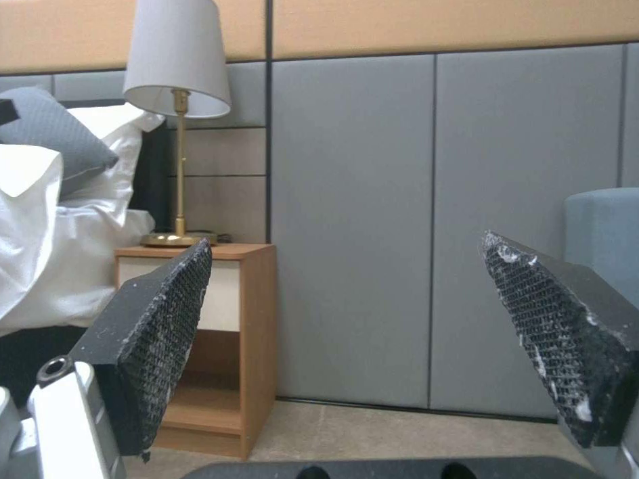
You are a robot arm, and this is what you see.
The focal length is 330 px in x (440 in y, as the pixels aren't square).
Report the depth value at the spot at 470,138.
[A] 227 mm
[B] 1078 mm
[C] 495 mm
[D] 104 mm
B
Give the 3D distance separating the spot at 114,195 and the spot at 475,104.
[A] 2068 mm
[B] 1120 mm
[C] 7061 mm
[D] 3822 mm
B
What's the depth to the spot at 114,195?
[A] 1662 mm
[B] 906 mm
B
